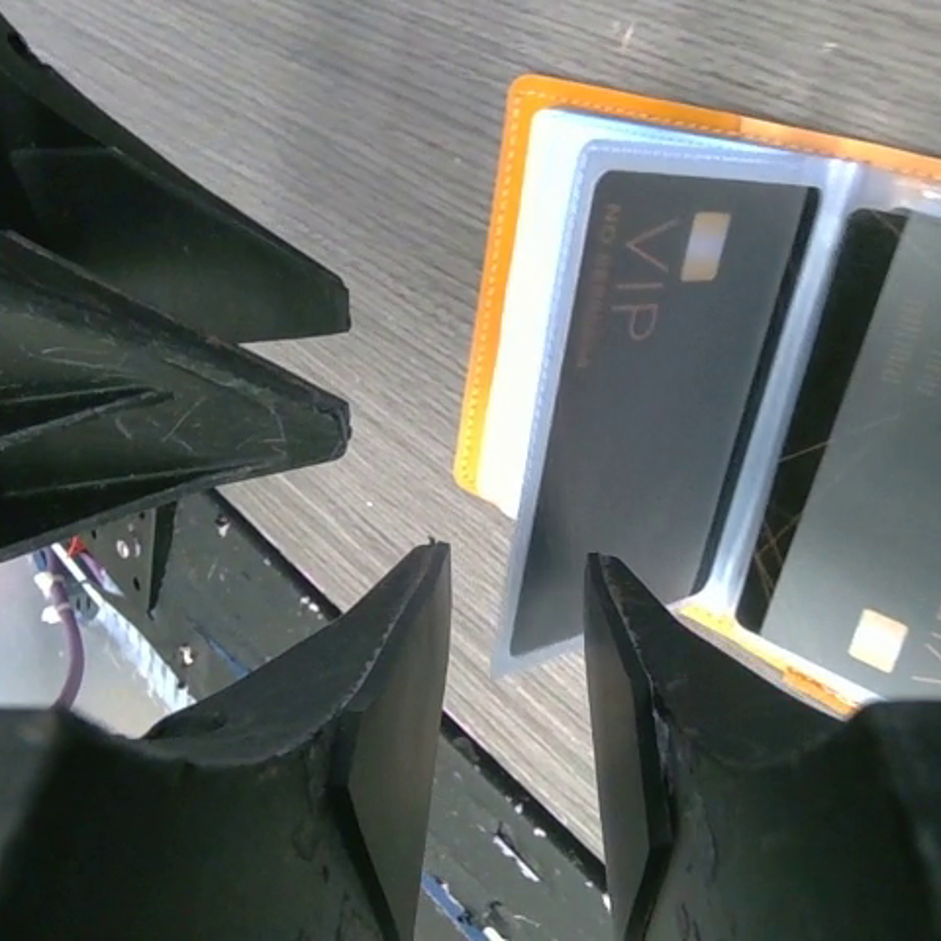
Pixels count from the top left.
> The black card near <665, 373>: how far in front of the fingers, along the direction the hand points? Give it in inches. Number only.
0.9
> Relative to the hand, does the black card near <665, 373> fall on the left or right?
right
